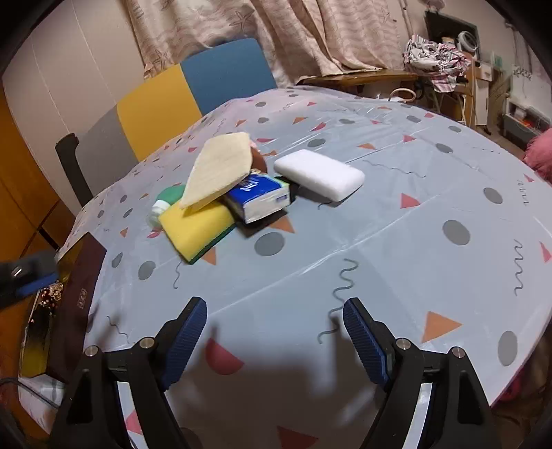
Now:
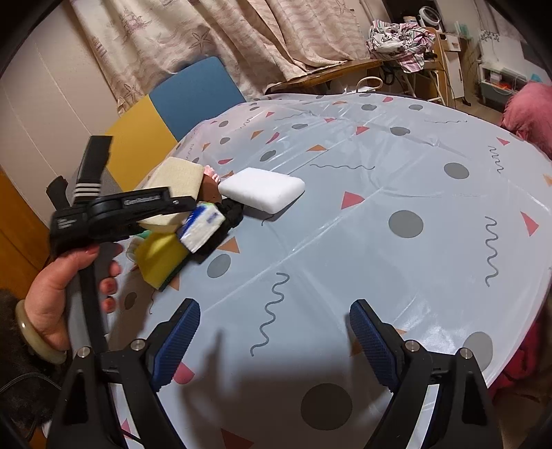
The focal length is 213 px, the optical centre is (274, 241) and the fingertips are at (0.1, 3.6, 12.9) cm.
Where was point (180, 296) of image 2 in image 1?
[217, 272]
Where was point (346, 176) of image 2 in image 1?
[399, 178]
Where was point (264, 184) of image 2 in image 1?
[328, 170]
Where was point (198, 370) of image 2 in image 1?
[247, 358]
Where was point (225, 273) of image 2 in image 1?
[279, 252]
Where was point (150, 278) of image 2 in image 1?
[183, 246]
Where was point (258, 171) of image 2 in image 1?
[318, 156]
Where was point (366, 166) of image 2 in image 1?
[418, 173]
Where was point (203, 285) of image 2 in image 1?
[252, 261]
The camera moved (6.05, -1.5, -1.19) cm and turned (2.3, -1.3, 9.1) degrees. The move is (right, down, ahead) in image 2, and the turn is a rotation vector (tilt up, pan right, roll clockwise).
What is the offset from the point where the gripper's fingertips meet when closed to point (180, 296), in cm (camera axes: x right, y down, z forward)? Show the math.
Same point in image 1: (217, 272)
Lens distortion: too large to triangulate
Depth ≈ 21.5 cm
Right of the camera ≈ -10.5 cm
Down from the camera ≈ 6.1 cm
From the fingertips = (right, down, depth) − fingertips = (-10.5, 6.1, 21.5) − (0.1, 3.6, 12.9) = (-10.6, 2.5, 8.6) cm
Between the fingers? no
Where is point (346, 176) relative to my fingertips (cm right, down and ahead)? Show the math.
Same point in image 1: (399, 178)
Lens distortion: too large to triangulate
Depth ≈ 22.4 cm
Right of the camera ≈ 8.2 cm
Down from the camera ≈ -7.4 cm
From the fingertips = (right, down, depth) − fingertips = (8.2, -7.4, 22.4) − (0.1, 3.6, 12.9) = (8.1, -11.0, 9.5) cm
Between the fingers? no
